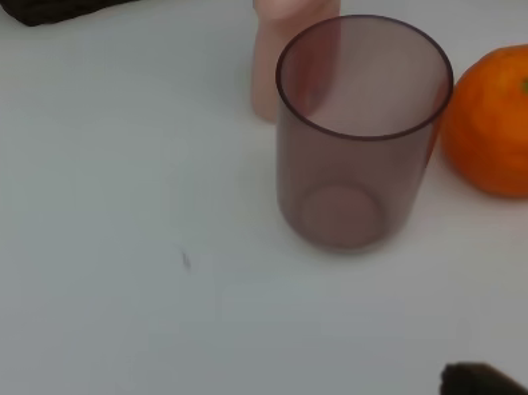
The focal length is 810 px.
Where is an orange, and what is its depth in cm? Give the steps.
Location: (509, 122)
Endpoints: (508, 47), (508, 196)
Size in pixels = 196 - 47 = 149 px
Real size ≈ 7.4 cm
Depth = focal length * real size / size in pixels = 810 * 7.4 / 149 = 40.2 cm
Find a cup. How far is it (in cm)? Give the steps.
Location: (364, 82)
Endpoints: (364, 16), (364, 248)
Size in pixels = 248 - 16 = 232 px
Real size ≈ 10.8 cm
Depth = focal length * real size / size in pixels = 810 * 10.8 / 232 = 37.7 cm
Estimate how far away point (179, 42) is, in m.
0.491
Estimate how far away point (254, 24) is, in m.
0.496
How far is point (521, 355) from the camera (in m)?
0.364
